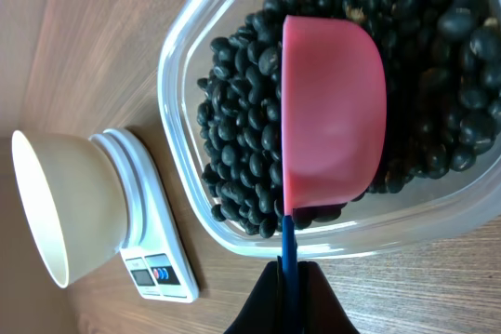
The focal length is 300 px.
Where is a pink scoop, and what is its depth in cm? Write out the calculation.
Position in the image: (330, 112)
Edge pixels: (282, 116), (386, 116)
Size in pixels = 386 - 282 = 104 px
Actual size ~ 3.5 cm
Depth = focal length * actual size / size in pixels = 300 * 3.5 / 104 = 10.1 cm
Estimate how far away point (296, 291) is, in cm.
7.8
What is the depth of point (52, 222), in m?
0.37
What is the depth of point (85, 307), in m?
0.77
